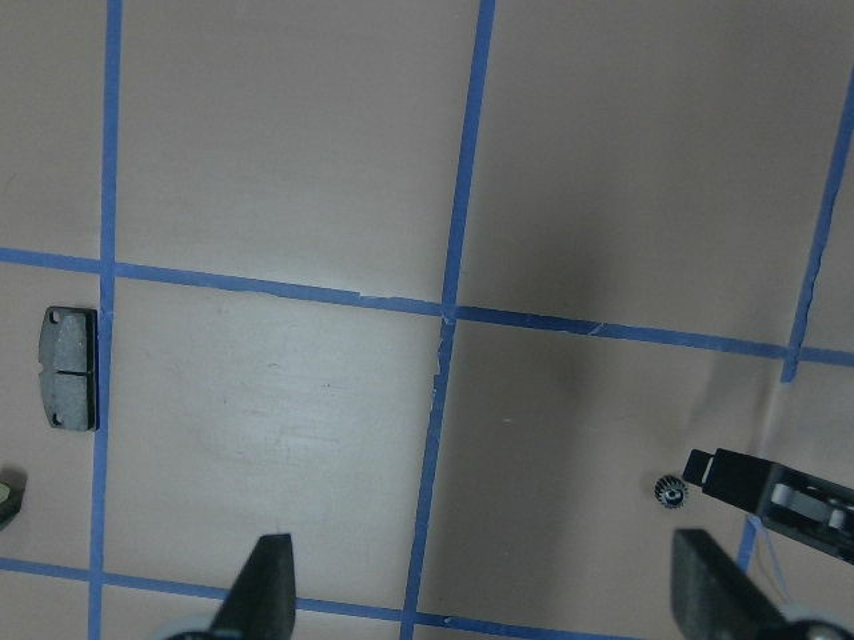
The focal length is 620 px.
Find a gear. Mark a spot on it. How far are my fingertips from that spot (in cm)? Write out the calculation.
Where the fingertips would meet: pixel (478, 543), depth ≈ 16.0 cm
Gear: pixel (671, 492), depth ≈ 44.9 cm
Ahead = object depth − fingertip depth = 44.9 − 16.0 = 28.9 cm
Right of the fingertips ≈ 16.2 cm
Down from the fingertips ≈ 6.8 cm
Distance = √(ahead² + right² + down²) = √(28.9² + 16.2² + 6.8²) = 33.8 cm
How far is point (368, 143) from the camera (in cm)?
41.2
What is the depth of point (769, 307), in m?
0.426
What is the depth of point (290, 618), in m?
0.141
